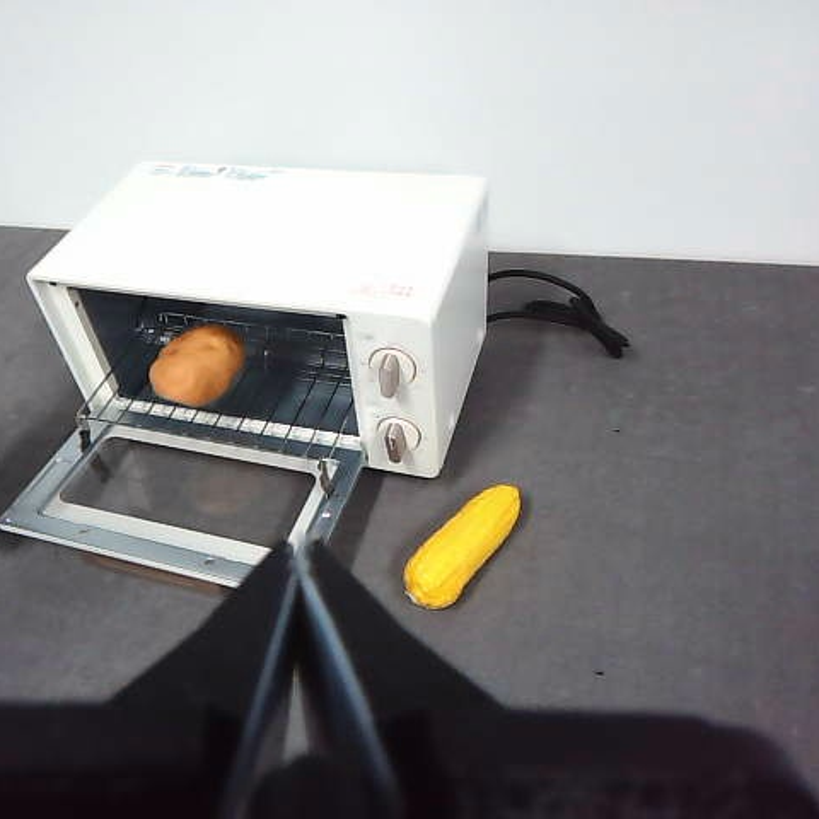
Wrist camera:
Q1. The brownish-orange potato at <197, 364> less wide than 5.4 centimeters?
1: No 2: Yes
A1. 1

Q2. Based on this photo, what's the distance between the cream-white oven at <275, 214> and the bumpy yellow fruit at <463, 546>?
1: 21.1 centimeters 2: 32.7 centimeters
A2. 2

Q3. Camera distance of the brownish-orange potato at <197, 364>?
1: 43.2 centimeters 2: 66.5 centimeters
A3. 2

